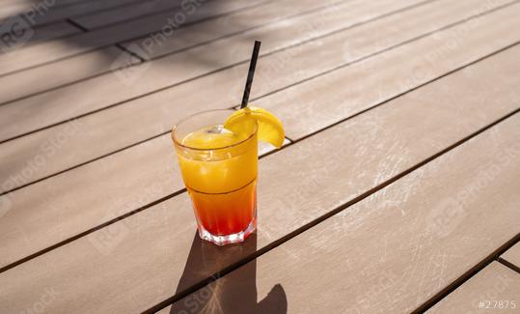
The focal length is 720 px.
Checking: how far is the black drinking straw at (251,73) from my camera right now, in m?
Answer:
0.698 metres
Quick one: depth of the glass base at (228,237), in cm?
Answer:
75.2 centimetres
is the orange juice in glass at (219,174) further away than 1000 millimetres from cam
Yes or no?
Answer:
No
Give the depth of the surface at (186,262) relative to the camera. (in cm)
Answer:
73.4 centimetres
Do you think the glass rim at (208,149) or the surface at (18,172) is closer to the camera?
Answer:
The glass rim at (208,149)
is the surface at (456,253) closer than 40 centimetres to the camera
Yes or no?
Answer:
No
